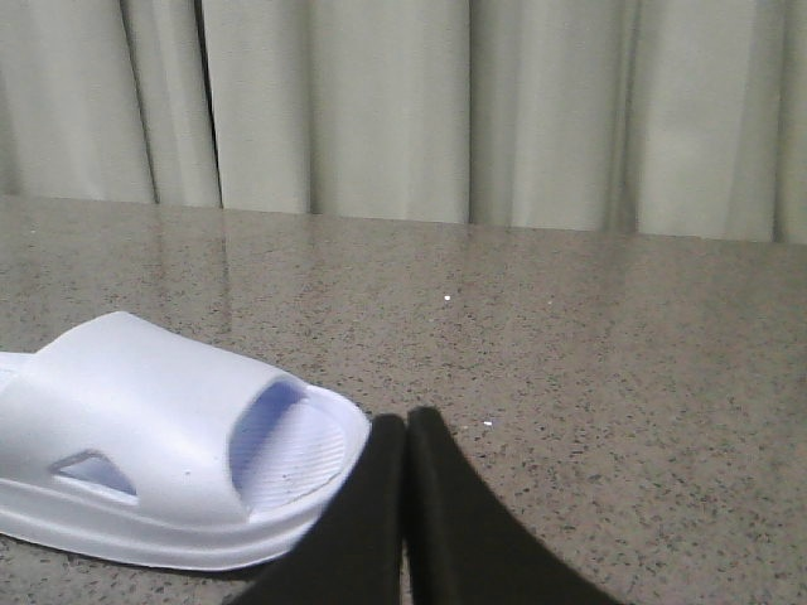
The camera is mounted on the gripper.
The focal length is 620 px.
Guess how far the slipper located at (158, 448) is from the lens. -> About 207 millimeters
Does the slipper located at (158, 448) appear on the left or right relative to the tool tip? -> Left
